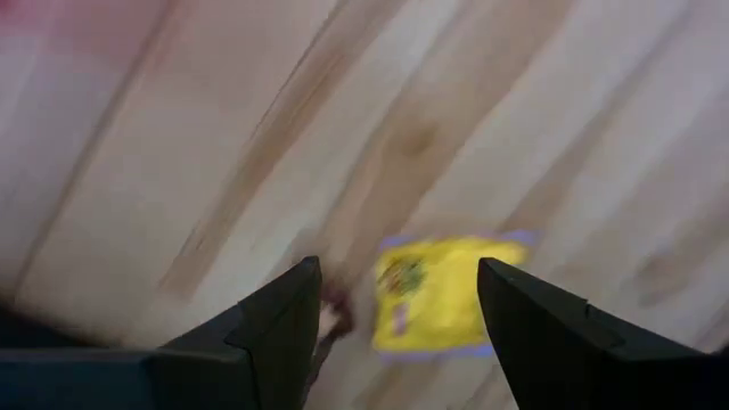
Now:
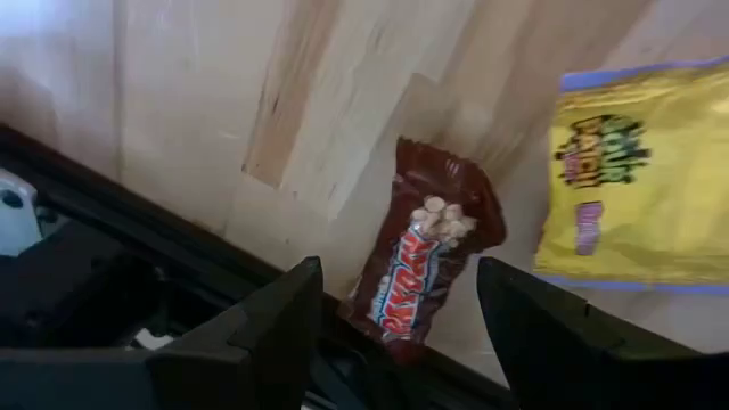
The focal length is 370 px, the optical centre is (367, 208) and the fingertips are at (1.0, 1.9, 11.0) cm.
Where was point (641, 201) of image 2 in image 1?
[425, 301]
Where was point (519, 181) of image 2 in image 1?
[361, 293]
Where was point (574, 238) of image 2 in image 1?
[393, 326]
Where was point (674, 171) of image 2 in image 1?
[437, 285]
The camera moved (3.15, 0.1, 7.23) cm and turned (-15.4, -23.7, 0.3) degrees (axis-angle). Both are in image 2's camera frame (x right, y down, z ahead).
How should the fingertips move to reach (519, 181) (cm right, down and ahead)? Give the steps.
Same point in image 1: (361, 293)
Lens distortion: small, but the shift is too small to rely on once the turn is undone
Estimated depth ≈ 12.9 cm
Right of the camera = (x - centre x) × depth / focal length = (519 - 367) × 12.9 / 370 = 5.3 cm
Down from the camera = (y - centre y) × depth / focal length = (181 - 208) × 12.9 / 370 = -0.9 cm
Offset = (right, down, depth) - fingertips = (5.3, -0.9, 12.9) - (1.0, 1.9, 11.0) = (4.3, -2.8, 1.9) cm
Would the fingertips close on that exact spot? no
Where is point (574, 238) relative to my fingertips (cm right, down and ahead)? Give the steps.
Same point in image 1: (393, 326)
Lens distortion: small
With the camera's turn undone = (393, 326) rotated by (15.4, 23.7, -0.3) degrees = (557, 229)
Disparity in x = 557 - 574 = -17 px
Pixels from centre = 557 - 367 = 190 px
Depth = (focal length × move right - pixels from centre × move ahead) / disparity = (370 × 3.15 - 190 × 7.23) / (-17) = (1165.5 - 1373.7) / (-17) = -208.2 / (-17) = 12.2 cm
Right of the camera = (x - centre x) × depth / focal length = (574 - 367) × 12.2 / 370 = 6.8 cm
Down from the camera = (y - centre y) × depth / focal length = (238 - 208) × 12.2 / 370 = 1.0 cm
Offset = (right, down, depth) - fingertips = (6.8, 1.0, 12.2) - (1.0, 1.9, 11.0) = (5.8, -0.9, 1.2) cm
Would the fingertips close on that exact spot? no
